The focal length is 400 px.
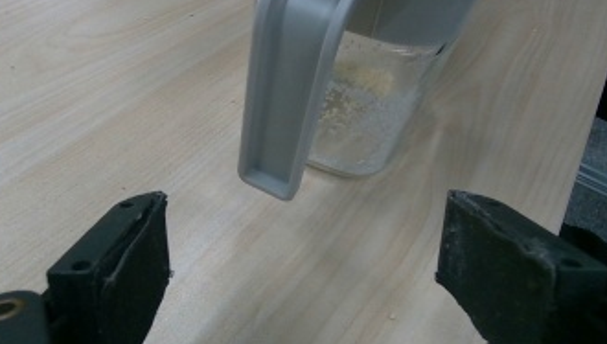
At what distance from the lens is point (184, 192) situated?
159mm

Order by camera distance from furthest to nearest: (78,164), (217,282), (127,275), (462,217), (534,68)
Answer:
(534,68) → (78,164) → (217,282) → (462,217) → (127,275)

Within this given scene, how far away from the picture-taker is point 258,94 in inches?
4.50

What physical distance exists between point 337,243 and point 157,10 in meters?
0.185

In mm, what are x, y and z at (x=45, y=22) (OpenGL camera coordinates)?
(-146, 84, -216)

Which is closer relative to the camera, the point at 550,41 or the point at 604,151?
the point at 550,41

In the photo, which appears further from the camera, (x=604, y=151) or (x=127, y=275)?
(x=604, y=151)

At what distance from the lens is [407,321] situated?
0.459ft

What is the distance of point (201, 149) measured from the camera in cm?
17.5

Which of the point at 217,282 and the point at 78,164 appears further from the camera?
the point at 78,164

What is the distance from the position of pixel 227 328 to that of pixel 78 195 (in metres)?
0.079

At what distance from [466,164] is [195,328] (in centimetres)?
14.3

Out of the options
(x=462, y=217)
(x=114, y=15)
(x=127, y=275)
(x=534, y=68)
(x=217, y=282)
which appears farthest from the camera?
(x=534, y=68)

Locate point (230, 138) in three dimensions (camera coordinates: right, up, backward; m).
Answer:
(-0.034, 0.015, -0.182)

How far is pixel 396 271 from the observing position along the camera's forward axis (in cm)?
15.2

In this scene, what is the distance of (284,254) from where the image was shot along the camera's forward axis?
0.149 metres

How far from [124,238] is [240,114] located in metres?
0.129

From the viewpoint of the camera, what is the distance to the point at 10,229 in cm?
13.6

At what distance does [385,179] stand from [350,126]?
1.52 inches

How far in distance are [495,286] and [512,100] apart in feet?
0.606

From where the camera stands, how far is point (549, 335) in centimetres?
6.9

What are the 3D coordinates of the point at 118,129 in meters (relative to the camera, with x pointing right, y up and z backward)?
(-0.083, 0.019, -0.175)

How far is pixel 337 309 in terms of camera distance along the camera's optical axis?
0.138 meters
